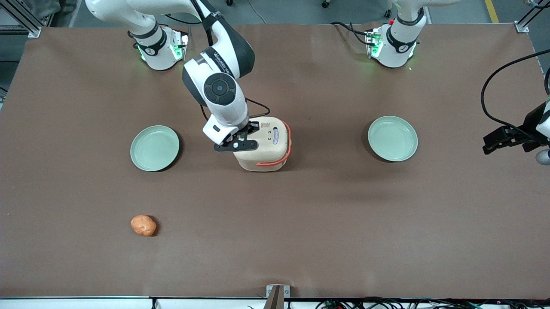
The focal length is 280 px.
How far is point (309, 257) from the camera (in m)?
1.001
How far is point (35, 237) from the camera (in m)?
1.044
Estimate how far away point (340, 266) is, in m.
0.989
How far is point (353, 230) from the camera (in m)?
1.029
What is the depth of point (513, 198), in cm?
106.1
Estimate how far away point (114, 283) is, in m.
0.985
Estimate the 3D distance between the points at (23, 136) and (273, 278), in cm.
118.2
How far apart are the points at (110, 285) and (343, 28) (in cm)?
143.9
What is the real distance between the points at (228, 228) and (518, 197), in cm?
109.3
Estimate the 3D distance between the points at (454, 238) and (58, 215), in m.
1.467
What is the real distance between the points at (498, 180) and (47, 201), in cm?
173.4
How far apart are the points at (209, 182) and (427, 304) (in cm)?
88.1
